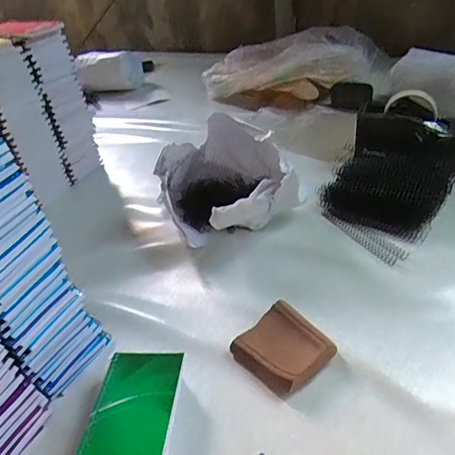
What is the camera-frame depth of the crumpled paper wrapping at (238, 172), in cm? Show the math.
Edge pixels: (170, 216), (277, 147)
Actual size across the line of sight ≈ 19.5 cm
Size in pixels = √((277 - 170)² + (216 - 147)²) = 127 px
Focal length ≈ 420 px
Distance from the camera = focal length · actual size / size in pixels = 420 · 19.5 / 127 = 64.5 cm
